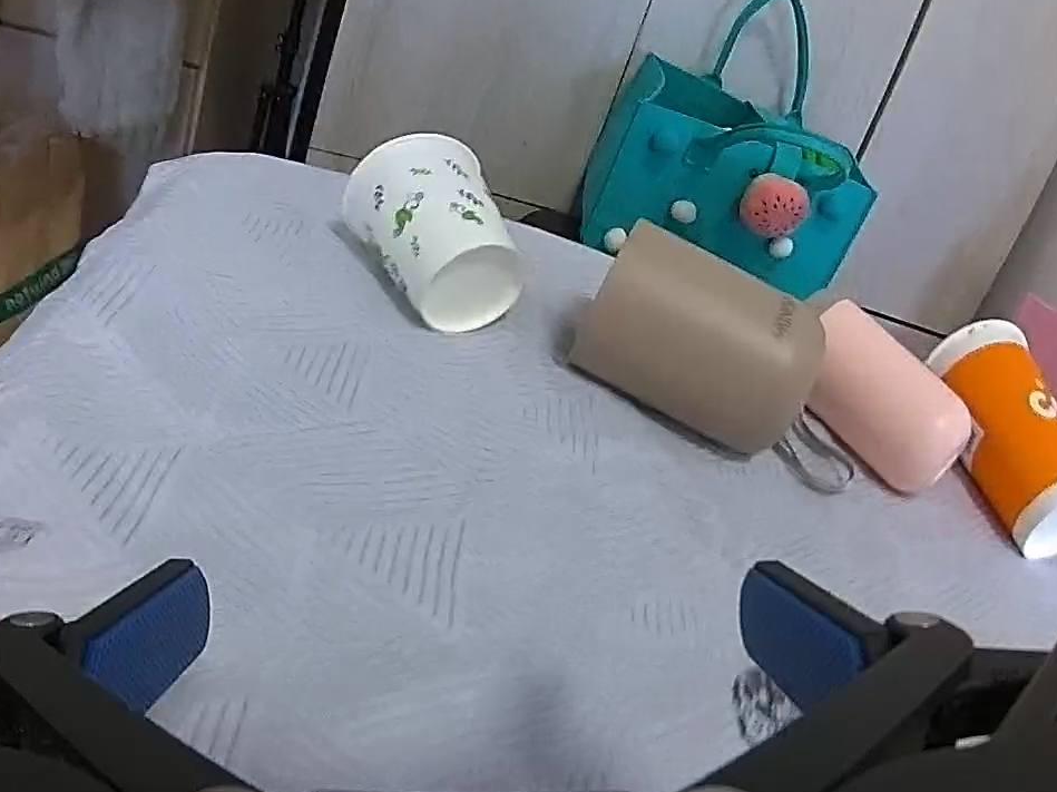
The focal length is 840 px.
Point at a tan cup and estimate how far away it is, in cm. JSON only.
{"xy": [696, 352], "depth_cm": 34.8}
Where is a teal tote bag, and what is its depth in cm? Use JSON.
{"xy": [735, 188], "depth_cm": 81.9}
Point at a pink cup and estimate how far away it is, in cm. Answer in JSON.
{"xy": [886, 411], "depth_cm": 38.8}
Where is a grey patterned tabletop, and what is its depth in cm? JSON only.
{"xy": [412, 489], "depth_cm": 29.0}
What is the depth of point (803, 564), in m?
0.32
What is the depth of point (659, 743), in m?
0.23
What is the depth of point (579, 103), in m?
0.97
